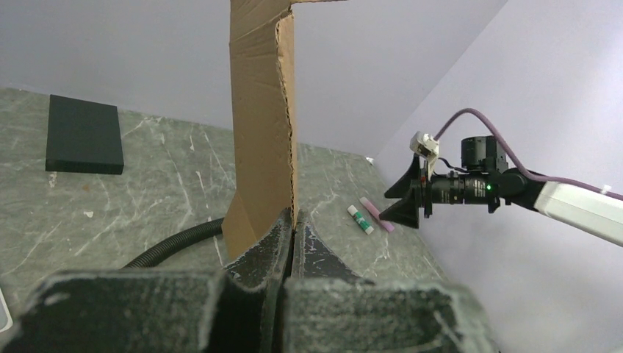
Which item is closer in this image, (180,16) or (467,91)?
(180,16)

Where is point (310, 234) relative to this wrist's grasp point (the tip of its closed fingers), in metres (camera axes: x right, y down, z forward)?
(0.006, 0.002, -0.040)

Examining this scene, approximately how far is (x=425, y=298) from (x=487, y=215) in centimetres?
90.2

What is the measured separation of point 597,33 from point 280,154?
0.87m

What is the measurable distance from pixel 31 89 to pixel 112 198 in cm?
26.9

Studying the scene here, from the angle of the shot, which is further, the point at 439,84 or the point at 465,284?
the point at 439,84

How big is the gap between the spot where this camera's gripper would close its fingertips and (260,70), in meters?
0.08

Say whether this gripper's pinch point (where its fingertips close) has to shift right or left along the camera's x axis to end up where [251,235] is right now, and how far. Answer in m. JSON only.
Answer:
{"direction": "left", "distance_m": 0.034}

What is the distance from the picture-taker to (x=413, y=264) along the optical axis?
0.79 m

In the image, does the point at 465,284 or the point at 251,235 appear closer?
the point at 251,235

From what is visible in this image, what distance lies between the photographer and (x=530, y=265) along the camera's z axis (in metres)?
0.73

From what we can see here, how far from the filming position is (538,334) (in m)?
0.71

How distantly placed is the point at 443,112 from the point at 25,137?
95.9 cm

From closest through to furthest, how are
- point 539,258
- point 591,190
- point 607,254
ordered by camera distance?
point 591,190, point 607,254, point 539,258

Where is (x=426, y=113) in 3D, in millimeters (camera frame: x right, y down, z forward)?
(360, -201, 981)

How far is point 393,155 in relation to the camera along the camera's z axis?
106.9 cm

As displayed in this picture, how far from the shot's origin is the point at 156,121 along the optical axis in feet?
2.18

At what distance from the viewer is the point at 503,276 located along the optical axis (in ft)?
2.54

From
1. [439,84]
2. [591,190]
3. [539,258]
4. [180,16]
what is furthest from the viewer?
[439,84]

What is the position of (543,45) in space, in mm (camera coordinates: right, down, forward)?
(556, -319, 749)

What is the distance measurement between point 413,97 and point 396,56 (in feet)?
0.60

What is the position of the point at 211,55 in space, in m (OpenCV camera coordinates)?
(-0.201, -0.248, 0.637)

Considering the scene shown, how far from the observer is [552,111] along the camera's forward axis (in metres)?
0.72

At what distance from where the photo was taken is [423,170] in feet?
1.91

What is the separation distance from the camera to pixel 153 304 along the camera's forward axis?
0.105 ft

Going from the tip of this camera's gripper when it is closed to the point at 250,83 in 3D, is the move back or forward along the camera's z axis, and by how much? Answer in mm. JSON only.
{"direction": "forward", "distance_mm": 35}

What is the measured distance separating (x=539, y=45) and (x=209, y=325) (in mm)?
977
